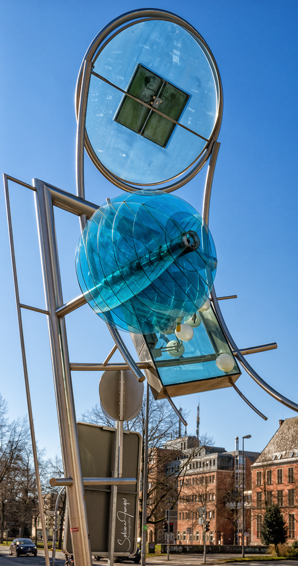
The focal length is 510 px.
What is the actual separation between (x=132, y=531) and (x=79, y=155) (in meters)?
3.43

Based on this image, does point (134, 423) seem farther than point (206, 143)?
Yes

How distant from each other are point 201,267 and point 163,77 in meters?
2.80

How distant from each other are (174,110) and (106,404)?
10.4 feet

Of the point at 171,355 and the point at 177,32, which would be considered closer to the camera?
the point at 171,355

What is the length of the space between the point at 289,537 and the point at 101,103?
5661 centimetres

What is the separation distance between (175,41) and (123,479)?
14.1 feet

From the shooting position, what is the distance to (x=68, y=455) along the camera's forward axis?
3.93 m

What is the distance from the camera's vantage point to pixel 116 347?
4273mm

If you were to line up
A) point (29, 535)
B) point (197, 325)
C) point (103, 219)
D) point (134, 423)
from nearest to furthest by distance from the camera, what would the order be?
point (103, 219)
point (197, 325)
point (134, 423)
point (29, 535)

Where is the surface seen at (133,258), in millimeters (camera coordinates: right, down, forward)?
(-99, -163, 3361)

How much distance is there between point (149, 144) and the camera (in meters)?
5.57

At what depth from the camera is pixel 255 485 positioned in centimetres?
6006

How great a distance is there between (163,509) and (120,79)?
35.7 meters

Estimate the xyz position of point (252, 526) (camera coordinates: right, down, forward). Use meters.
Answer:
(11.73, 27.73, 58.38)

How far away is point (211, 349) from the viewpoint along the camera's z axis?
425 centimetres

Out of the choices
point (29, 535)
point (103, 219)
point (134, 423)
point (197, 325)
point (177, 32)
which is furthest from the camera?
point (29, 535)

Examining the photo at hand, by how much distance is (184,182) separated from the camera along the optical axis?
18.6 feet

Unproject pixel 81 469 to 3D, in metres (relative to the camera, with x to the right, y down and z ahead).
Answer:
(-0.53, 1.48, 4.05)

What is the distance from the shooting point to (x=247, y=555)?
42.7 meters

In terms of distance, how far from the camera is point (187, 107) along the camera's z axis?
5551 mm

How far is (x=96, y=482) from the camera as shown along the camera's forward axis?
3.91 meters

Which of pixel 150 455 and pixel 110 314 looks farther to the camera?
pixel 150 455
